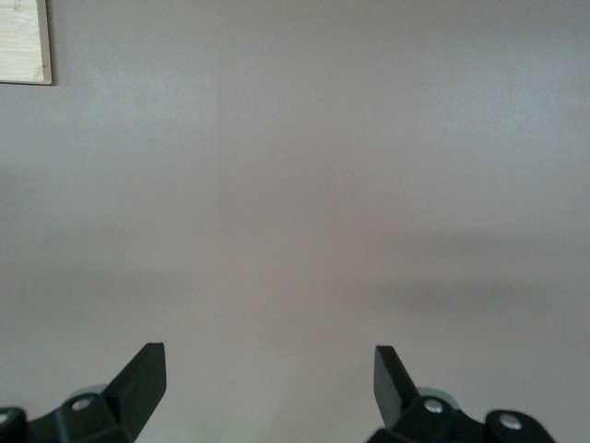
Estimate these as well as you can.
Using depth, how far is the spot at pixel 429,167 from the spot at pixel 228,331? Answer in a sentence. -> The distance of the spot at pixel 429,167 from the spot at pixel 228,331 is about 15.5 in.
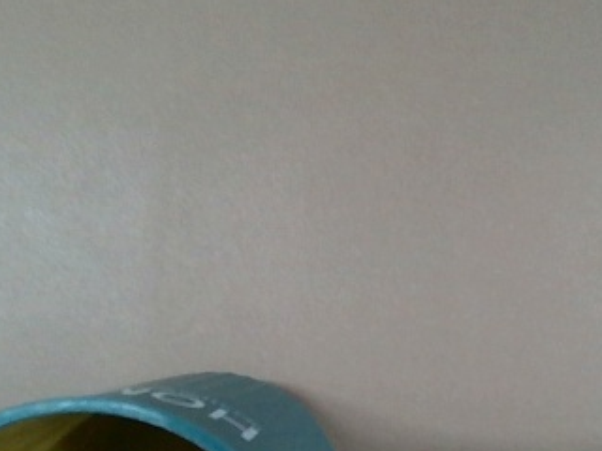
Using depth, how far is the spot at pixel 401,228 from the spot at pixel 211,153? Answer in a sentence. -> The distance of the spot at pixel 401,228 from the spot at pixel 211,153 is about 2.6 in.
